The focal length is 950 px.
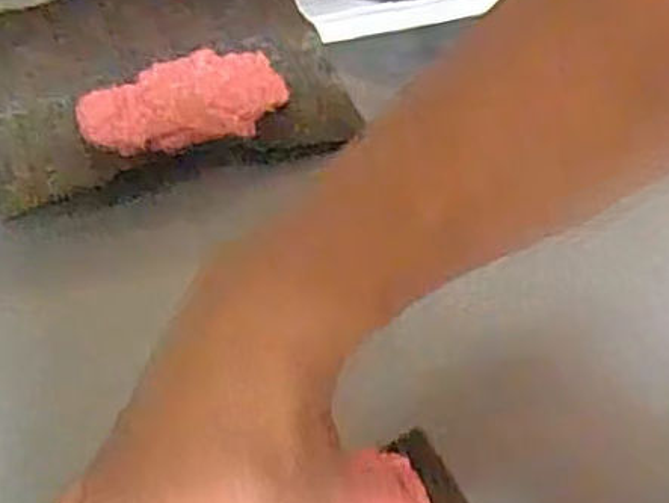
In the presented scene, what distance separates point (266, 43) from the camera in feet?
1.882

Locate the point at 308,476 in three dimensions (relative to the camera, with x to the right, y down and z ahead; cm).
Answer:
(-0.8, 7.2, 30.1)

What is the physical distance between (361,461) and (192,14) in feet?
1.051

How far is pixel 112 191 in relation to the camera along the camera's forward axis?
0.501 m

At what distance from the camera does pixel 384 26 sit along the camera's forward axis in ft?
1.951

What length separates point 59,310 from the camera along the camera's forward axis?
45.7cm

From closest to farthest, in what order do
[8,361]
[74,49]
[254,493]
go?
[254,493]
[8,361]
[74,49]

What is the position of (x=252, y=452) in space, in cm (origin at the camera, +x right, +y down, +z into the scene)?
(-2.5, 6.2, 29.4)

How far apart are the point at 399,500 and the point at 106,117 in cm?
26.3

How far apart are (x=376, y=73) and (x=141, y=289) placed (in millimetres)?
201

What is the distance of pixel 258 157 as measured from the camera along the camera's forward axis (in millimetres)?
519

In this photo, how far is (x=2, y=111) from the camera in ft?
1.774

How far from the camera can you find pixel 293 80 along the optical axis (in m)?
0.554

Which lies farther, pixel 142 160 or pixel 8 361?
pixel 142 160

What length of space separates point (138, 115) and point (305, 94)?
0.096m

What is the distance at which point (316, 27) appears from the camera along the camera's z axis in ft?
1.944

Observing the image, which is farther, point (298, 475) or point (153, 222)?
point (153, 222)

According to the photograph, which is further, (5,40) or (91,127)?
(5,40)

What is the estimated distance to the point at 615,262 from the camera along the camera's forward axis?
0.494 meters

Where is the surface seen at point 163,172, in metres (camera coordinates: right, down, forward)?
(-0.091, -0.042, 0.512)

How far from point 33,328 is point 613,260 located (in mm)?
294

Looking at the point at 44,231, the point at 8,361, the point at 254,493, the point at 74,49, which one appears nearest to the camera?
the point at 254,493

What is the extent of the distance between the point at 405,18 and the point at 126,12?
175 mm
